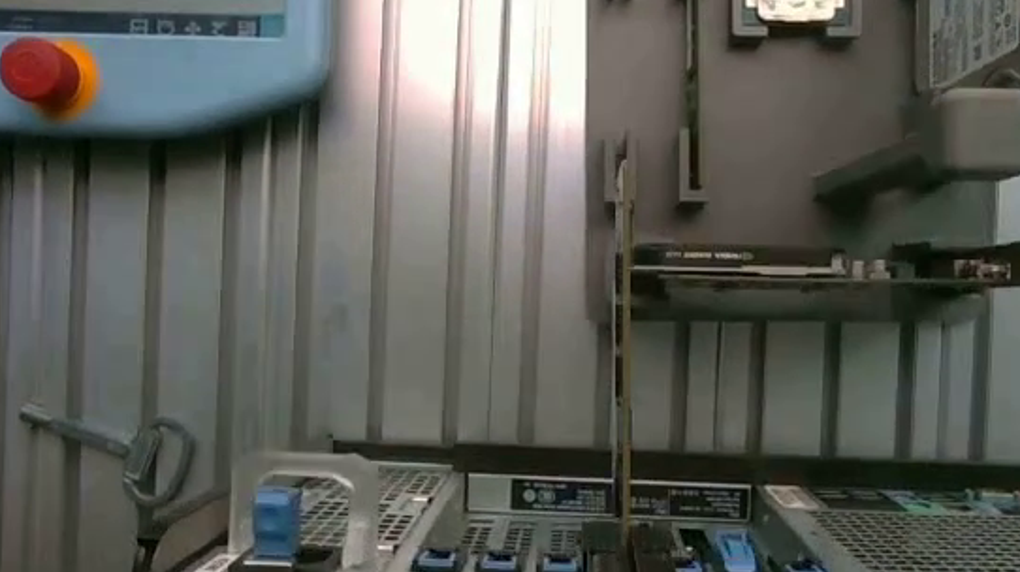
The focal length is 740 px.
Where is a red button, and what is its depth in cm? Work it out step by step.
Location: (38, 72)
Edge pixels: (29, 102), (49, 42)
Span in pixels = √((49 − 29)² + (102 − 42)²) = 63 px
Actual span ≈ 2.9 cm
Distance = focal length × actual span / span in pixels = 740 × 2.9 / 63 = 34.1 cm
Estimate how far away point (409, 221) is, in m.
0.383
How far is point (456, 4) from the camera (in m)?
0.384
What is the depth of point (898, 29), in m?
0.378
